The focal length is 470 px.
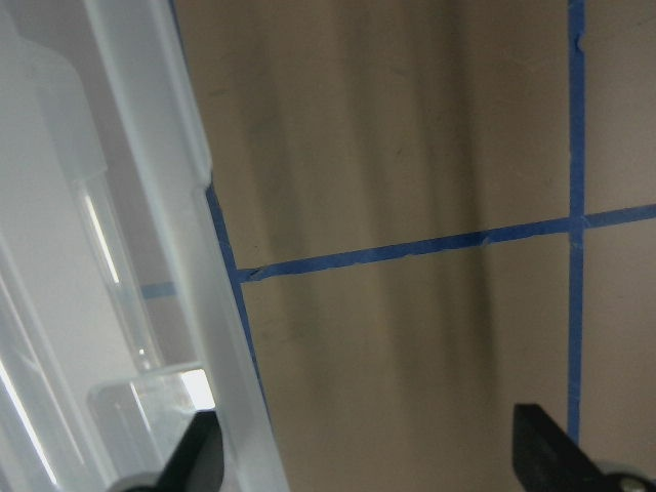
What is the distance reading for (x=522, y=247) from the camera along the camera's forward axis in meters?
0.325

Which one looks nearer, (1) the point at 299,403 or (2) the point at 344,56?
(2) the point at 344,56

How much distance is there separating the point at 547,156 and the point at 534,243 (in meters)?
0.059

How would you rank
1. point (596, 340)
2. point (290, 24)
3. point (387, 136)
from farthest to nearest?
1. point (596, 340)
2. point (387, 136)
3. point (290, 24)

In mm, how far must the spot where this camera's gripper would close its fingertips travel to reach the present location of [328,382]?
200

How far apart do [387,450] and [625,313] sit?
0.677ft

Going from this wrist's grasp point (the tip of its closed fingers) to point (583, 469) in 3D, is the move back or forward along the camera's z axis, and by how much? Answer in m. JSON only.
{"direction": "back", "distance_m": 0.049}

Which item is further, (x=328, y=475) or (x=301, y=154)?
(x=328, y=475)

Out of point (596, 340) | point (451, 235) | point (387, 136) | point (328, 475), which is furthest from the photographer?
point (328, 475)

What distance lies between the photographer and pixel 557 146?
11.99 inches

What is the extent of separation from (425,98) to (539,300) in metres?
0.165

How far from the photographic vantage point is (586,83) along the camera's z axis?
0.293 m

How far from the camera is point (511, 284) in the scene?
0.334m

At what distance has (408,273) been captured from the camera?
329 millimetres

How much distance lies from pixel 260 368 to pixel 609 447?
11.35 inches

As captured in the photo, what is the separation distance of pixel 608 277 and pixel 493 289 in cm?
8.2

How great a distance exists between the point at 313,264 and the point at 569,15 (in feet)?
0.721

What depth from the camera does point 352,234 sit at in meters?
0.319

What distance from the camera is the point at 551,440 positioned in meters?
0.122

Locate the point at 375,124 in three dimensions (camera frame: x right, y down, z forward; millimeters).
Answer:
(26, -74, 297)

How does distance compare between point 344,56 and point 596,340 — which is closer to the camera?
point 344,56

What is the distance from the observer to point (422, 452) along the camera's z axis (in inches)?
14.85

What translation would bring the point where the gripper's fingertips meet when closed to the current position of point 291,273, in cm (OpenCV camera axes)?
(-4.0, -3.9, 16.6)

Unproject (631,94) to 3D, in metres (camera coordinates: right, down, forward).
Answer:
(0.187, -0.093, 0.296)

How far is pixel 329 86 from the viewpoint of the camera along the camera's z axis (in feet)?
0.948

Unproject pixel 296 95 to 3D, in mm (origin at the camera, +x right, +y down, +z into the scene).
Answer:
(-23, -90, 290)

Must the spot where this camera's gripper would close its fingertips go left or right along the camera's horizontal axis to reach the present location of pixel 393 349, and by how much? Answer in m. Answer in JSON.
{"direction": "right", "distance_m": 0.032}
